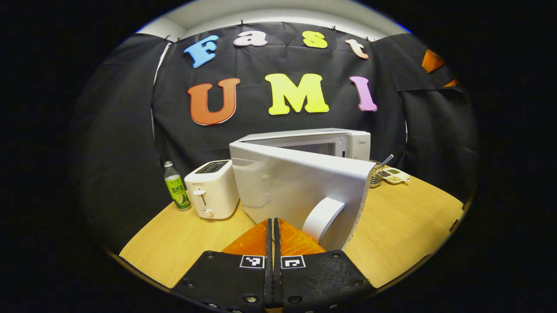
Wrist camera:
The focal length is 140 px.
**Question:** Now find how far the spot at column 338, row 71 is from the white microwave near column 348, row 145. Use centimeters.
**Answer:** 70.0 cm

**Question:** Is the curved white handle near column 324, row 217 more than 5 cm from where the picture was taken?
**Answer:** yes

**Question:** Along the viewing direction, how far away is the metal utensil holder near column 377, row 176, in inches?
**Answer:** 17.7 in

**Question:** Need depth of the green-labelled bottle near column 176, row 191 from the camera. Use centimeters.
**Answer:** 36.3 cm

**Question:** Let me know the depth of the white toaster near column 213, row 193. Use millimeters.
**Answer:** 333 mm

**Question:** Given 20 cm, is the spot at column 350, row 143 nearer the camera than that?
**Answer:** no

